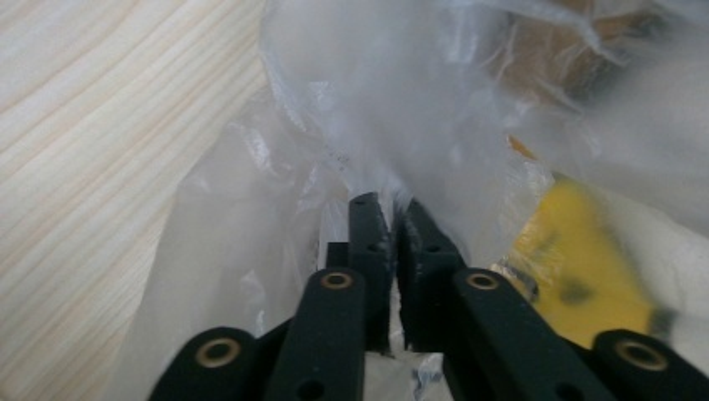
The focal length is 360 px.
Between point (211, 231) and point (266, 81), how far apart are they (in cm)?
7.2

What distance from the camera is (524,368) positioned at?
0.05m

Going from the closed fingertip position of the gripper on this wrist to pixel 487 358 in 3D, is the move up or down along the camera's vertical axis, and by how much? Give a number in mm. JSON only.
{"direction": "down", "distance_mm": 16}

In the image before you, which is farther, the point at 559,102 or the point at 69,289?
the point at 559,102

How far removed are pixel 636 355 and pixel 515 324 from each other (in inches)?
0.74

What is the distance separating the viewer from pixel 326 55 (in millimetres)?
152

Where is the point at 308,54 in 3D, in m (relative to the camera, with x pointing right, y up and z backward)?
(-0.020, 0.063, -0.156)

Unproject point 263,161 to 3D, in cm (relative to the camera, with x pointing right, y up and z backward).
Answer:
(-3.7, 1.6, -14.8)

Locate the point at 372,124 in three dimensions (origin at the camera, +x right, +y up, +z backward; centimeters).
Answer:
(0.6, 2.7, -13.1)

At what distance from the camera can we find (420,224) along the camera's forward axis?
0.09 m

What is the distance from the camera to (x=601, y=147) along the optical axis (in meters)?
0.16

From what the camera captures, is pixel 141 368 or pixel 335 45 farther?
pixel 335 45

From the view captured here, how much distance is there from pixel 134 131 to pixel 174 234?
5.1 cm

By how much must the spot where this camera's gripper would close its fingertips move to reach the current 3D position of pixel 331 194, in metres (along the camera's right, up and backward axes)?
(-0.018, 0.010, -0.020)

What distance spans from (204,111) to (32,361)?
10.9 centimetres

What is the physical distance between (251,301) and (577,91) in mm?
170

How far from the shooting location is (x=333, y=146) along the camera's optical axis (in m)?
0.14

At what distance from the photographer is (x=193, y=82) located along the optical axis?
0.16 metres

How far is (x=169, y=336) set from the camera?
121 millimetres

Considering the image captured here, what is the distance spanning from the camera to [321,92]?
0.15 metres

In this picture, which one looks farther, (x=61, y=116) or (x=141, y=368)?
(x=61, y=116)

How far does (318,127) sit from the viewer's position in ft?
0.47

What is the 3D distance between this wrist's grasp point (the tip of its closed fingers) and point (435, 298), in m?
0.04

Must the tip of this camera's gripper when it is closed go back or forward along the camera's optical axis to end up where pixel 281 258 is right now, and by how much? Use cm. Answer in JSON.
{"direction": "forward", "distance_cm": 2.0}

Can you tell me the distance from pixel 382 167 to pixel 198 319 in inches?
3.09
